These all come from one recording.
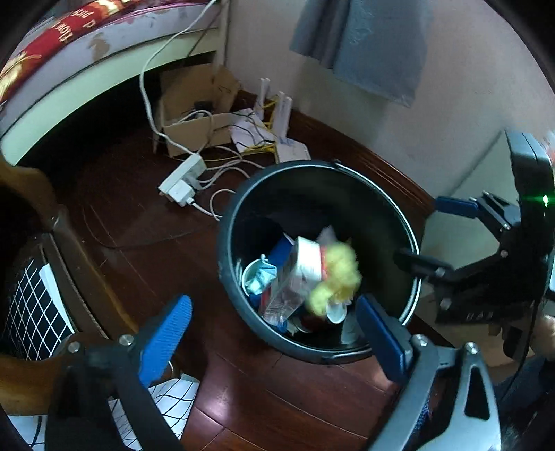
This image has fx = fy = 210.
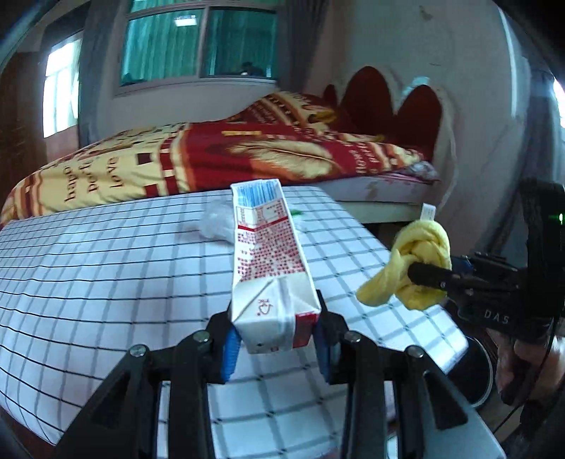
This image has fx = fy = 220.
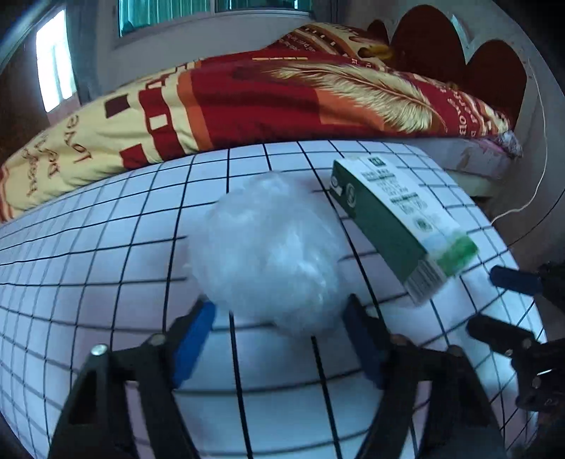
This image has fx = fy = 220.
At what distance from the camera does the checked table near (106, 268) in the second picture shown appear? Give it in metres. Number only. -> 0.261
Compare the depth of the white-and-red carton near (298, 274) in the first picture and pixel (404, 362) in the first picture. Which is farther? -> white-and-red carton near (298, 274) in the first picture
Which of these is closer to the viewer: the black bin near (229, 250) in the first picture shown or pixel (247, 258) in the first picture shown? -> black bin near (229, 250) in the first picture shown
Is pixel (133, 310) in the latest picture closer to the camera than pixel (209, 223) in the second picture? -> Yes
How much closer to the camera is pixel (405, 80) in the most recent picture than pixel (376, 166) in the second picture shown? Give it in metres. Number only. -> 0.388
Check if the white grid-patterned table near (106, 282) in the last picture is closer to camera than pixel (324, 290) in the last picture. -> No
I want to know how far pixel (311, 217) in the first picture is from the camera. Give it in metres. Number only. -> 0.347
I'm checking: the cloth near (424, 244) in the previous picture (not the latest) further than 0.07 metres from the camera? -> Yes
